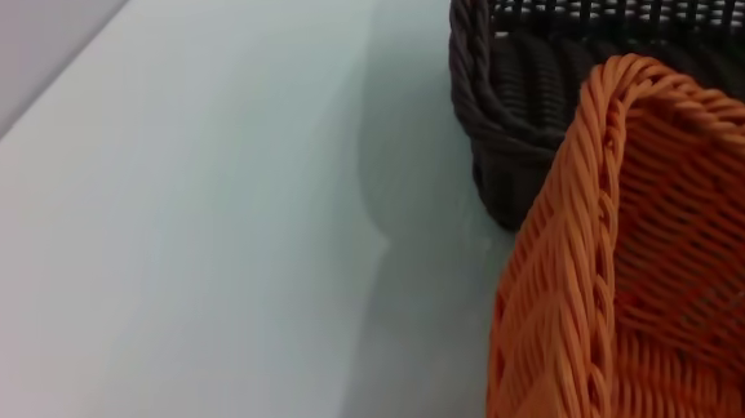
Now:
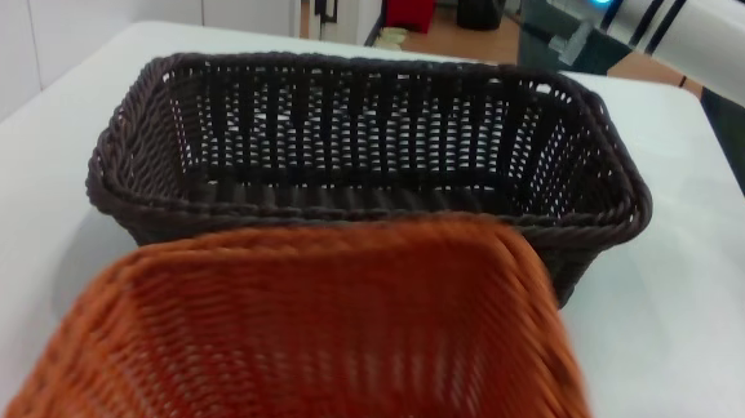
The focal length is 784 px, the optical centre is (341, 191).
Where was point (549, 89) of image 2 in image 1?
out of view
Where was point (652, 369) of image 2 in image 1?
out of view
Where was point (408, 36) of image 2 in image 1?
out of view
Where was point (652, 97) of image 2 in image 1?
out of view
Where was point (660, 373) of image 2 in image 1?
out of view
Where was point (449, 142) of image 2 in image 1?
out of view
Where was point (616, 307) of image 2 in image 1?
out of view
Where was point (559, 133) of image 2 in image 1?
out of view
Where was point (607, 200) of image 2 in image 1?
out of view
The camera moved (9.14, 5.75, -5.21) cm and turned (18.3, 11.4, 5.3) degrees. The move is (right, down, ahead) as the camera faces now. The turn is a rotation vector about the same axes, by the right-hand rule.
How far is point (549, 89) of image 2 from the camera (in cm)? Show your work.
Match in image 1: out of view, so can't triangulate
Estimated depth: about 53.0 cm
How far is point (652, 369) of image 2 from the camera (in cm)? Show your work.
Match in image 1: out of view, so can't triangulate
Estimated depth: about 43.9 cm
